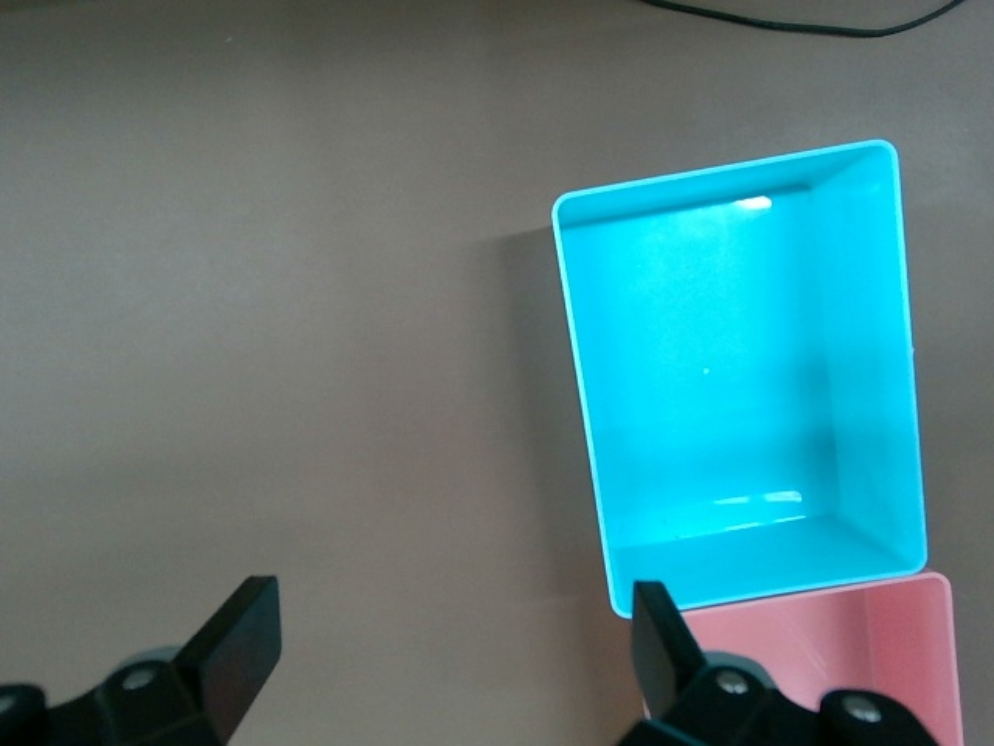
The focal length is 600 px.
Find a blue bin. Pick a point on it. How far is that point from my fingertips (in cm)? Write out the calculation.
Where the fingertips would meet: pixel (461, 594), depth: about 16.4 cm
Blue bin: pixel (736, 294), depth: about 53.1 cm
Ahead = object depth - fingertip depth = 53.1 - 16.4 = 36.7 cm
Right of the fingertips: about 22.0 cm
Down from the fingertips: about -13.2 cm
Distance = sqrt(ahead^2 + right^2 + down^2) = sqrt(36.7^2 + 22.0^2 + (-13.2)^2) = 44.8 cm
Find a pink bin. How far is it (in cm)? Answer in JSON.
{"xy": [881, 636], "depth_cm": 54.6}
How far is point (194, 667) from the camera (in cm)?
11.3
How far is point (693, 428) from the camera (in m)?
0.546
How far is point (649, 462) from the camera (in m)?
0.551
